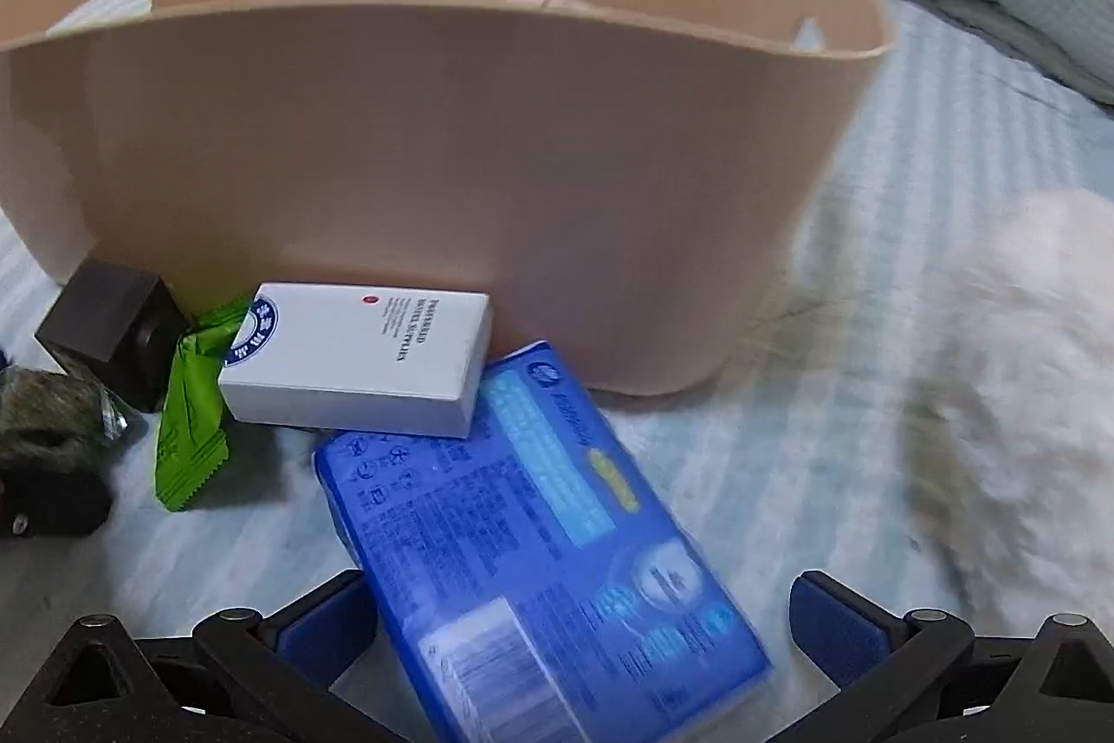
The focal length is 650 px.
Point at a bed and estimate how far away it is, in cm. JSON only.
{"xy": [768, 426], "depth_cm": 18.8}
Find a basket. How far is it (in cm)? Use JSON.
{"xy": [423, 166], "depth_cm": 11.7}
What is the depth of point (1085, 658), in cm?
7.0
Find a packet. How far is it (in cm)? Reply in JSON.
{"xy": [537, 557], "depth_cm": 13.0}
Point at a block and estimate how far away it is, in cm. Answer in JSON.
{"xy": [112, 339], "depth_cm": 14.7}
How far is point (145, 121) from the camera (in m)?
0.108
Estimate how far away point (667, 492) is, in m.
0.176
